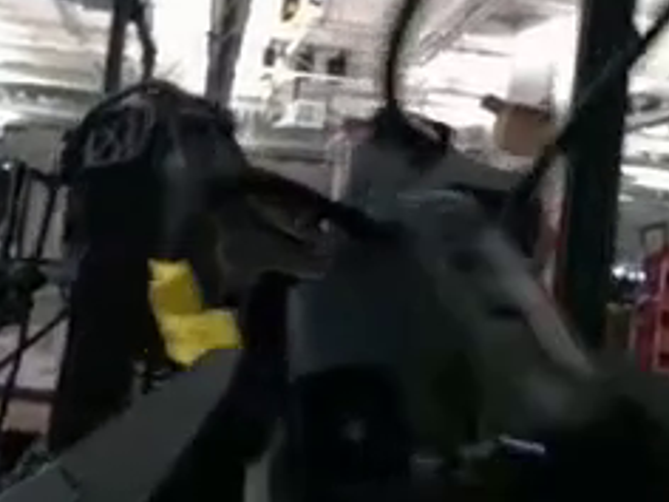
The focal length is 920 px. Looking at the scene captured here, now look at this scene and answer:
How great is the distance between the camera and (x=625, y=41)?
0.652 meters

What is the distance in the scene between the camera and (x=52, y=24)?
463.8 cm

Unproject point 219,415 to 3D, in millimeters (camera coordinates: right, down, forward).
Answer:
(-11, 15, 85)

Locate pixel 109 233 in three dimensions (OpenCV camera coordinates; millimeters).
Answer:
(-138, -11, 563)

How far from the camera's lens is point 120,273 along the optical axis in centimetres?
57.1

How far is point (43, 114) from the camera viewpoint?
15.447ft

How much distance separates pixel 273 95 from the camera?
4.666m

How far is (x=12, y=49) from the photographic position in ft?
15.191

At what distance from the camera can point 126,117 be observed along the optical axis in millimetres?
535

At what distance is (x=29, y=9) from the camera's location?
15.132ft

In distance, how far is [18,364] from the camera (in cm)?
210.9
